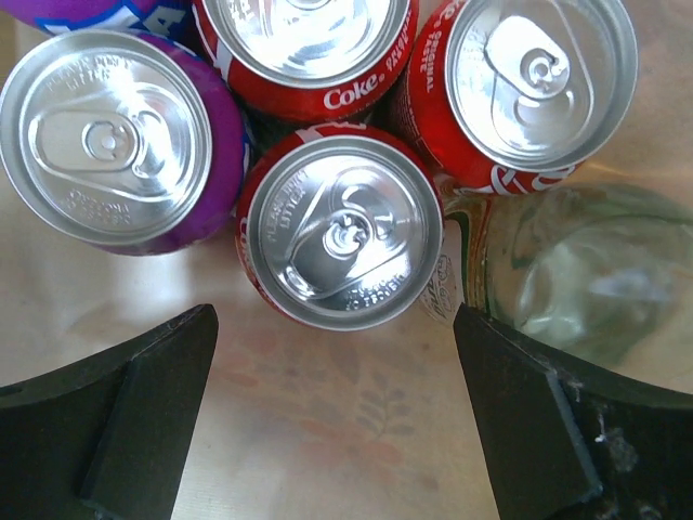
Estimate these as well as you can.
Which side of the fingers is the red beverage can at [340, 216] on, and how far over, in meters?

Probably 0.002 m to the right.

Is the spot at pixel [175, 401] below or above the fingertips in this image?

The spot at pixel [175, 401] appears below the fingertips in the image.

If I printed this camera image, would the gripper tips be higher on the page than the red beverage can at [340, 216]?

No.

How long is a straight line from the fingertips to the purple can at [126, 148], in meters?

0.082 m in a straight line.

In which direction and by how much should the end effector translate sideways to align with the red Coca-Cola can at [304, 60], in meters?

About 0.007 m to the left.

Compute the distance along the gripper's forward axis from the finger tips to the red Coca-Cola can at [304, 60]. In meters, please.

0.028 m more.

